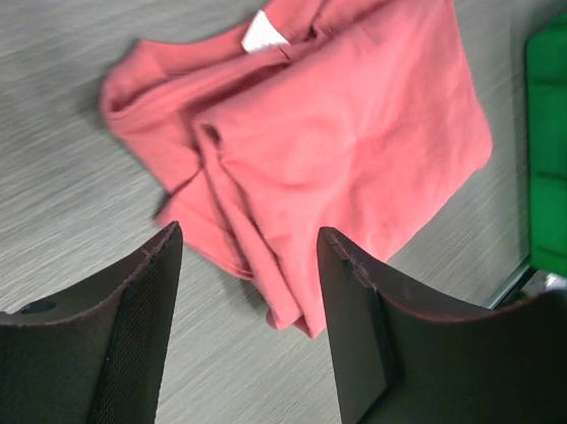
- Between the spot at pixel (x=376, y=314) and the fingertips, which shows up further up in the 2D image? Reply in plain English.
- The fingertips are further up in the 2D image.
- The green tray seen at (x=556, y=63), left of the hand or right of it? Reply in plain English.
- Relative to the gripper, the green tray seen at (x=556, y=63) is on the right.
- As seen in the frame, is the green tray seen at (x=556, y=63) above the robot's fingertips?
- Yes.
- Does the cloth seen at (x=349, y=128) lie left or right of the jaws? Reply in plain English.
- In this image, the cloth seen at (x=349, y=128) sits on the gripper's right.
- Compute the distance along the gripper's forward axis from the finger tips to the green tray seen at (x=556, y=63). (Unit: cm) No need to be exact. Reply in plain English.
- The approach-axis offset between the TCP and the green tray seen at (x=556, y=63) is 28 centimeters.
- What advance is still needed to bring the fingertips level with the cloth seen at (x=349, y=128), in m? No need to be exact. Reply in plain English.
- To be level with the cloth seen at (x=349, y=128), the gripper must still advance 0.13 meters.
